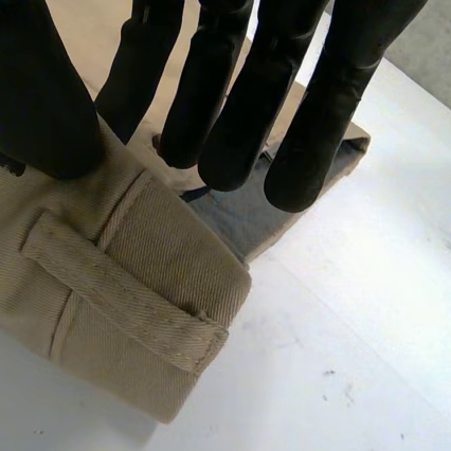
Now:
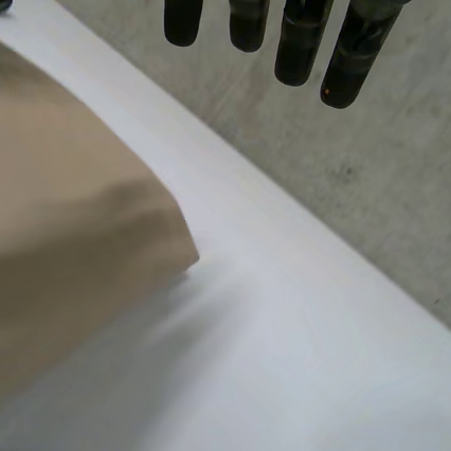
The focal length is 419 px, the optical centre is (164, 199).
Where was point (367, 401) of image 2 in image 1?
[410, 157]
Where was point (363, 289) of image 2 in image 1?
[407, 96]
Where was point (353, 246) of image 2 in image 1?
[398, 66]
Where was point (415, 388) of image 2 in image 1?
[447, 158]
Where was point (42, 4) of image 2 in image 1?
out of view
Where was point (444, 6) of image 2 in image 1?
out of view
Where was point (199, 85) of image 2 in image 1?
out of view
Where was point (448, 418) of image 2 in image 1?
out of view
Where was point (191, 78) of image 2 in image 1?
out of view
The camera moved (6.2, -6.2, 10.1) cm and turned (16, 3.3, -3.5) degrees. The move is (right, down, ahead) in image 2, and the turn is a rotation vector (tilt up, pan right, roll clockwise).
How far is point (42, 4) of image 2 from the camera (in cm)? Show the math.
Match in image 1: out of view, so can't triangulate
Depth by eye ≈ 71.9 cm
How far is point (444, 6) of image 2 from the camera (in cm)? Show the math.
Match in image 1: out of view, so can't triangulate
Depth by eye ≈ 47.5 cm
